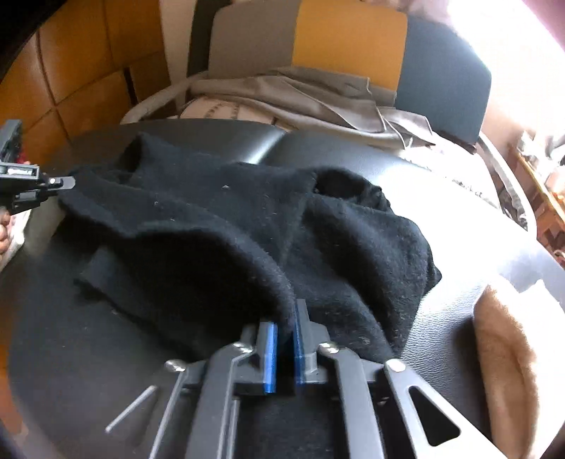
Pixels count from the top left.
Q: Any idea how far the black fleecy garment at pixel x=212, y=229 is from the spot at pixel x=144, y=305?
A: 78 mm
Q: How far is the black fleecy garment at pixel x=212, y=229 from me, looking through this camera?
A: 111 mm
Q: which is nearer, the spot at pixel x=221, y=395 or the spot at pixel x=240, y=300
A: The spot at pixel x=221, y=395
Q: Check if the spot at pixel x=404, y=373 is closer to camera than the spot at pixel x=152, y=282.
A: Yes
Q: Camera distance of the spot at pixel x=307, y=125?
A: 489 mm
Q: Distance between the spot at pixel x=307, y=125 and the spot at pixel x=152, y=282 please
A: 510 mm
